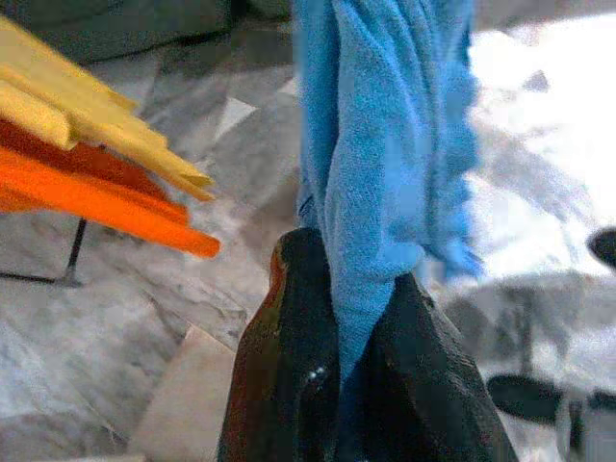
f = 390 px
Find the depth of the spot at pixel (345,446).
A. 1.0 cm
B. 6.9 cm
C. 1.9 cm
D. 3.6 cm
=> B. 6.9 cm
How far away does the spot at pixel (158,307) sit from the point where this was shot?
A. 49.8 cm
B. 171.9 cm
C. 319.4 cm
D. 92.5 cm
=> D. 92.5 cm
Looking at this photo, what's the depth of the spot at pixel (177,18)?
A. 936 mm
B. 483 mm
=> A. 936 mm
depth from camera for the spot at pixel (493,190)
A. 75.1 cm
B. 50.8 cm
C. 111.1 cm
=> A. 75.1 cm
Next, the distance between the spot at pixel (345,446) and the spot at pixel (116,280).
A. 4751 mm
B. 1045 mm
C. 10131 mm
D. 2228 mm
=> B. 1045 mm
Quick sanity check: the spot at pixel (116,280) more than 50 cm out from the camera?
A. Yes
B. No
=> A. Yes
